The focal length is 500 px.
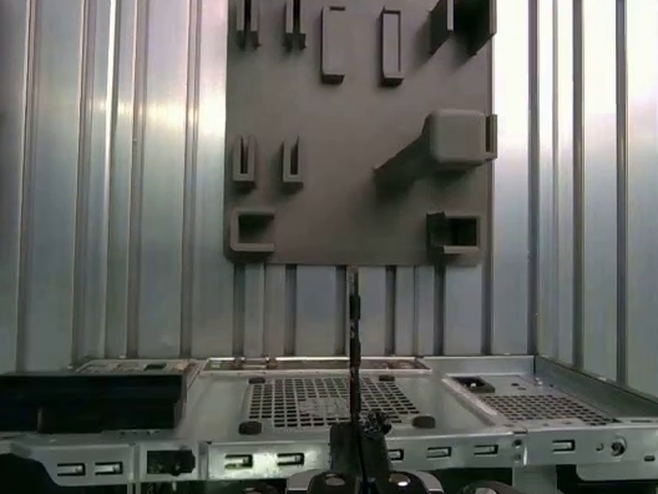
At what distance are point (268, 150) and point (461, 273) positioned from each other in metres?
0.181

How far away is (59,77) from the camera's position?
0.365 metres

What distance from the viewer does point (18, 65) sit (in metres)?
0.361

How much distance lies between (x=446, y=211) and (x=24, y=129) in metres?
0.317

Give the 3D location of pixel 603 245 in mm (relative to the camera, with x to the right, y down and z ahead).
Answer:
(229, -2, 411)

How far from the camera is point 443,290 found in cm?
39.7

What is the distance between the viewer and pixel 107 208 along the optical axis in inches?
14.48

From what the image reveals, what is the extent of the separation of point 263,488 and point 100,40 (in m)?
0.367

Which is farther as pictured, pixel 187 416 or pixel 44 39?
pixel 44 39

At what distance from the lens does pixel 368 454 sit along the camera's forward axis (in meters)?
0.133

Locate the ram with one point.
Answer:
(354, 321)

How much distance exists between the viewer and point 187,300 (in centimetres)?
37.4

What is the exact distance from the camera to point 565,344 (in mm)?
406

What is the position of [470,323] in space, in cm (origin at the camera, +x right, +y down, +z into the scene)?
(11.3, 6.1, 39.8)

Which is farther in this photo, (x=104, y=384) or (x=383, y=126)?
(x=383, y=126)

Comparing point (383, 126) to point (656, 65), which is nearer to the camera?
point (383, 126)

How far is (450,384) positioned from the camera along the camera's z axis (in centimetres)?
30.5

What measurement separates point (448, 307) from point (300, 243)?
12.8cm
